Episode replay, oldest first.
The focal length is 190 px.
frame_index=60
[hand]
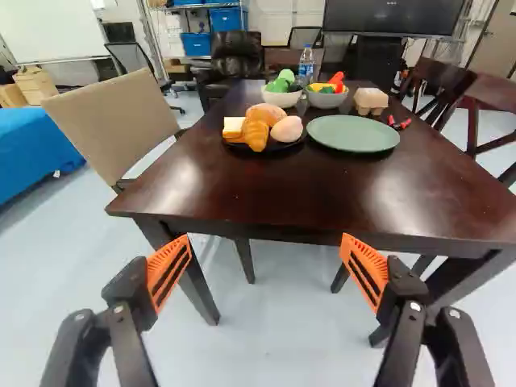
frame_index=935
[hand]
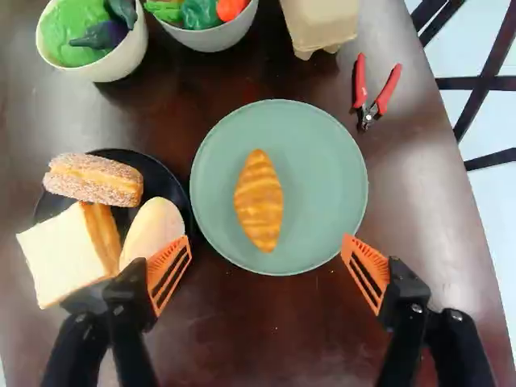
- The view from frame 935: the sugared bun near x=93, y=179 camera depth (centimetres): 24.6
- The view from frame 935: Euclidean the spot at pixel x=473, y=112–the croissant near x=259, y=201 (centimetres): 57.0
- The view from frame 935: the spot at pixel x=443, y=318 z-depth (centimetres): 10.2
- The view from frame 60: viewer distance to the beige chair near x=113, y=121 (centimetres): 60.1
